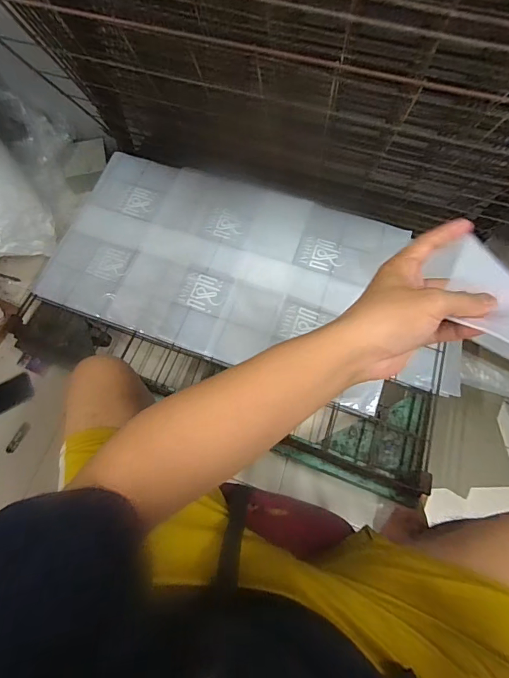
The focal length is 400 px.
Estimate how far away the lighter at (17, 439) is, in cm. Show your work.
Edges: (28, 423), (7, 453)
True size: about 10.0 cm
Size in pixels = sqrt((28 - 7)^2 + (453 - 423)^2) = 37 px
Distance = focal length * true size / size in pixels = 400 * 10.0 / 37 = 108.1 cm
